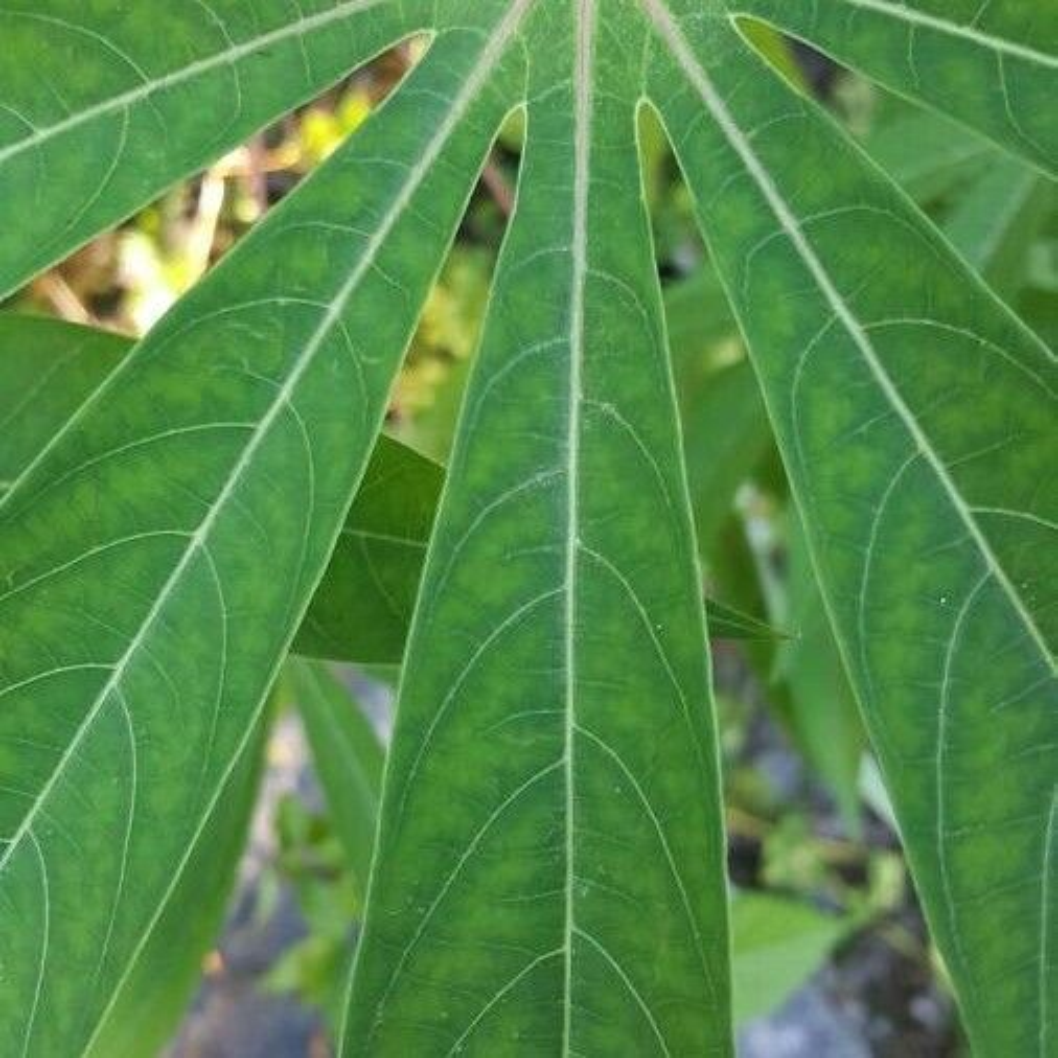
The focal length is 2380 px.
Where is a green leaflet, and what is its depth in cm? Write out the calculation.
Pixel: (341, 757)
Opposite edges: (314, 663), (362, 891)
Size in the image = sqrt((362 - 314)^2 + (891 - 663)^2) = 233 px
Real size: about 4.5 cm
Distance = focal length * real size / size in the image = 2380 * 4.5 / 233 = 46.0 cm
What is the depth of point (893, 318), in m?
0.323
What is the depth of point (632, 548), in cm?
32.3
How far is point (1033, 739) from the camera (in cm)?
31.4
